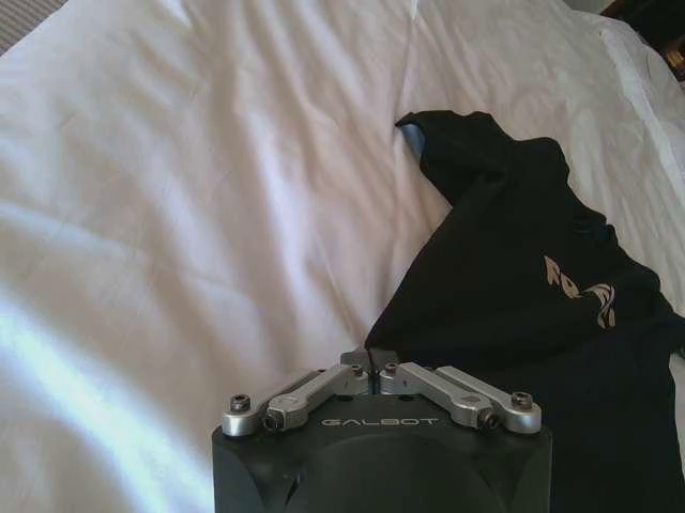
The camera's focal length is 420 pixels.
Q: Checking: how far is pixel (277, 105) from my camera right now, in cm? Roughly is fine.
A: 37 cm
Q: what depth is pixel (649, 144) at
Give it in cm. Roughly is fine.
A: 105 cm
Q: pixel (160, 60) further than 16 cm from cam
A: yep
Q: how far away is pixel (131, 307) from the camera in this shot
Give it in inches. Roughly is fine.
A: 9 in
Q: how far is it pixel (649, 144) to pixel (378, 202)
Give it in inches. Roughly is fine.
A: 41 in
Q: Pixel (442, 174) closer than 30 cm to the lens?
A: nope
